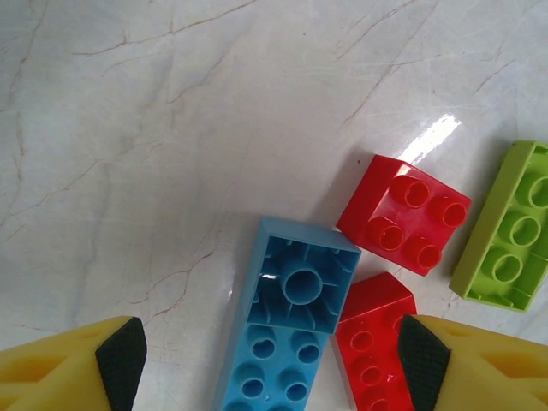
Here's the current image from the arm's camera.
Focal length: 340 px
Say right or left: where are the gripper jaws relative to the lime brick located at <509, 232> in the photo?
=> Left
Which side of the red brick located at <370, 343> is the lime brick located at <509, 232> on in the image, left or right?
=> Right
Judging by the image, which way, down or up, should the blue lego located at <295, 295> go to reach the lime brick located at <509, 232>?
=> Up
Find the blue lego located at <295, 295> in the image. Is the lime brick located at <509, 232> to the right or left of it?
=> Right
The red brick located at <370, 343> remains still. In the picture, must the lime brick located at <509, 232> travel down or up to get to it?
=> Down
